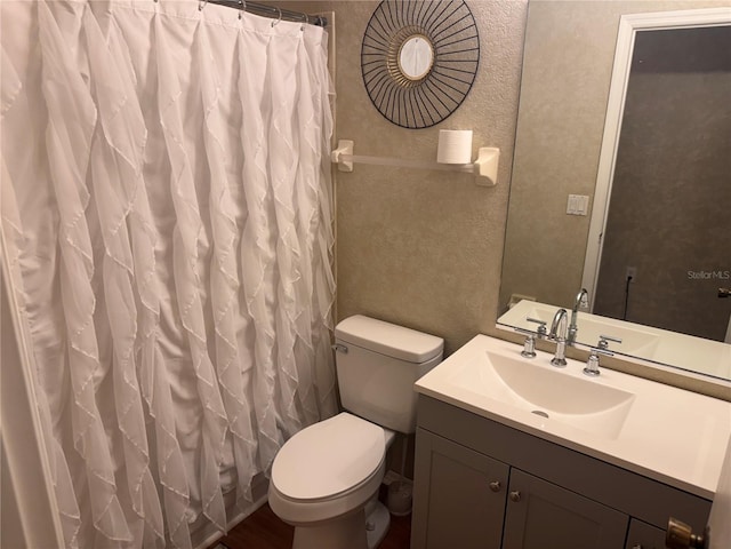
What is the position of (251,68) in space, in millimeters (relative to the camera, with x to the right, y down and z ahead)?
(-378, -685, 1671)

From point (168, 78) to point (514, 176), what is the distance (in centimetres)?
112

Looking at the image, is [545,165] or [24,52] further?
[545,165]

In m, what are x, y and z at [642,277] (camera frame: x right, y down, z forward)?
(0.85, 0.01, 1.55)

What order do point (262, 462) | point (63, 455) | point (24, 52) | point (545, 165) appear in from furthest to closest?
1. point (262, 462)
2. point (545, 165)
3. point (63, 455)
4. point (24, 52)

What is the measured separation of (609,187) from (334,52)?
1148mm

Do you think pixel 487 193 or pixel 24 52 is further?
pixel 487 193

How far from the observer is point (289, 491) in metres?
1.63

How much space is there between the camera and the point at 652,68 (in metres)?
1.43

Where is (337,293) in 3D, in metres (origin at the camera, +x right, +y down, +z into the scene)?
(-0.13, 0.09, 2.30)

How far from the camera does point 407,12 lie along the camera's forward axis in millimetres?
1761

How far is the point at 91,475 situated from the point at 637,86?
6.40ft

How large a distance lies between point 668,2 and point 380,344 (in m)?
1.39

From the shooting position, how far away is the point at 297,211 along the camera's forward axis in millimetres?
1979

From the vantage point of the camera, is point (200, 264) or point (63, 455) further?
point (200, 264)

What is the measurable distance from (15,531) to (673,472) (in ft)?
4.22

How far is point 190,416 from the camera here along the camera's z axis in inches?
69.2

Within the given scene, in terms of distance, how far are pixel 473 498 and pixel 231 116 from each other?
1.45 m

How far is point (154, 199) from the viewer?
4.99ft

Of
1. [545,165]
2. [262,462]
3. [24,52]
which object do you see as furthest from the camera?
[262,462]

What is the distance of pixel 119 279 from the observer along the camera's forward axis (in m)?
1.42

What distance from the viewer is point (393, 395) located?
1.95m

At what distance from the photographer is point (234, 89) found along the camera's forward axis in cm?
166
